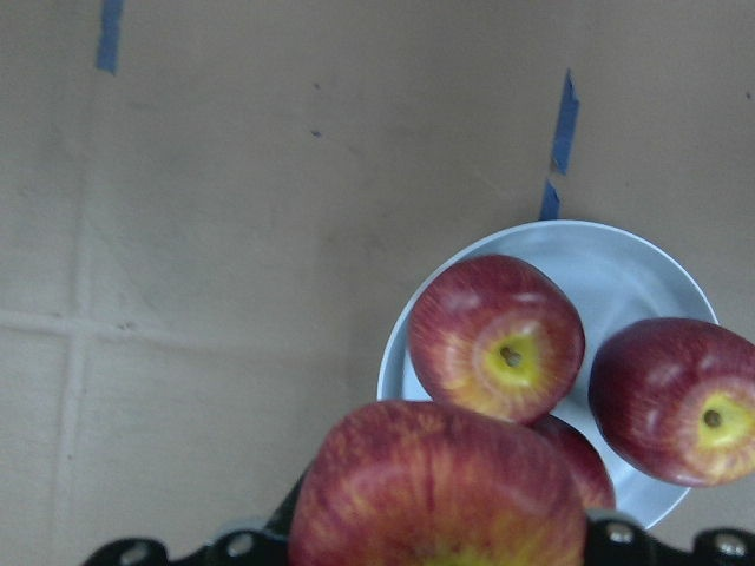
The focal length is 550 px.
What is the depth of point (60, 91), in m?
0.268
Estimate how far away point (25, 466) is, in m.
0.292
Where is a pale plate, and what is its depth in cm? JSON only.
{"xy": [619, 280], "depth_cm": 28.8}
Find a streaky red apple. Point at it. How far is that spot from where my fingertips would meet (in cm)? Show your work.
Where the fingertips would meet: pixel (420, 482), depth ≈ 16.0 cm
Streaky red apple: pixel (413, 482), depth ≈ 10.6 cm
Forward = object depth - fingertip depth = 10.6 - 16.0 = -5.4 cm
Right of the fingertips ≈ -0.6 cm
Down from the fingertips ≈ -1.9 cm
Total distance = √(forward² + right² + down²) = √((-5.4)² + (-0.6)² + (-1.9)²) = 5.8 cm
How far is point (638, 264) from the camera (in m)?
0.282
